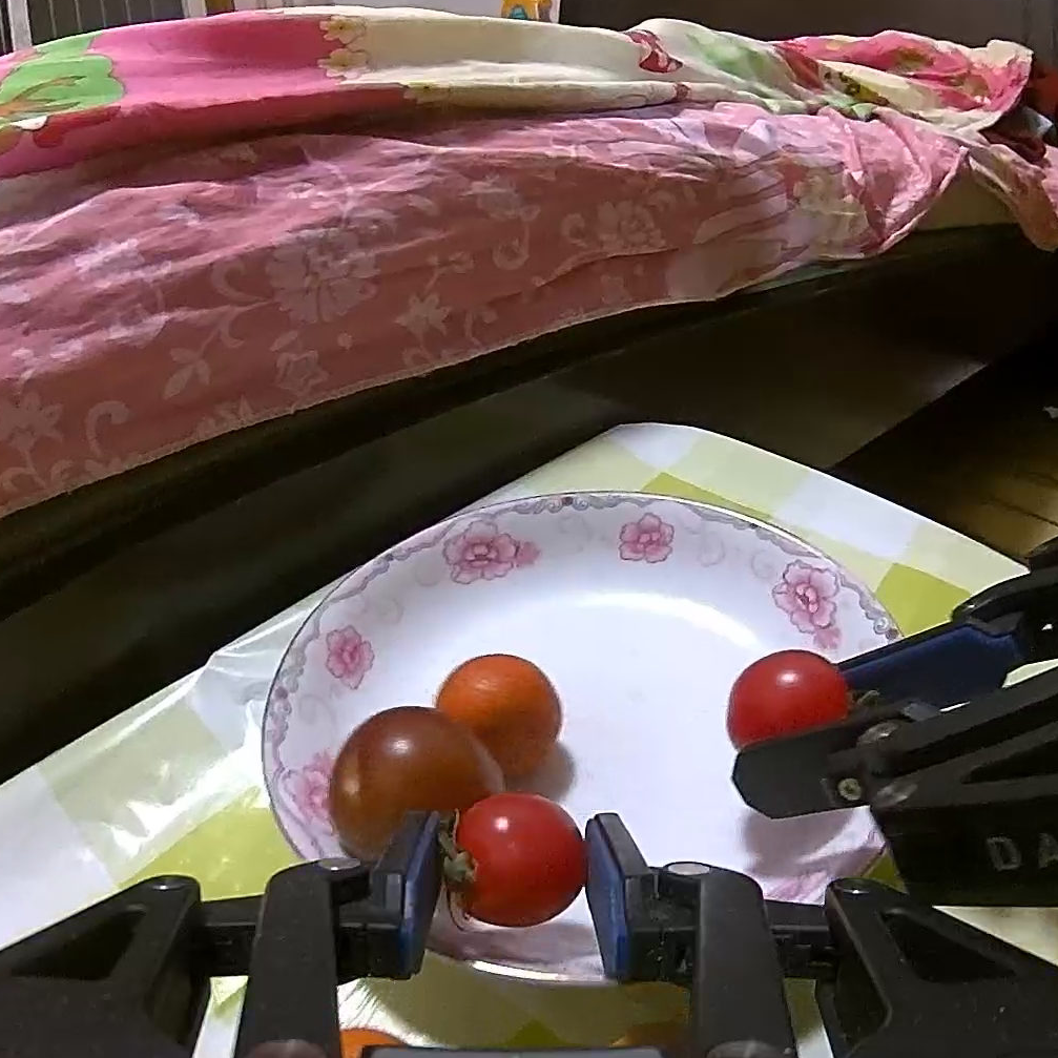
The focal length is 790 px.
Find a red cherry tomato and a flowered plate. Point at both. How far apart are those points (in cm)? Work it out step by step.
Red cherry tomato: at (521, 858), depth ≈ 14.0 cm
Flowered plate: at (645, 590), depth ≈ 27.1 cm
Gap in the image plane ≈ 7.3 cm
Depth gap = 27.1 − 14.0 = 13.1 cm
Distance = √(gap in the image plane² + depth gap²) = √(7.3² + 13.1²) = 15.0 cm
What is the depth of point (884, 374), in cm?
56.7
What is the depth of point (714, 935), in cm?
8.6
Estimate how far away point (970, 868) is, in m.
0.095
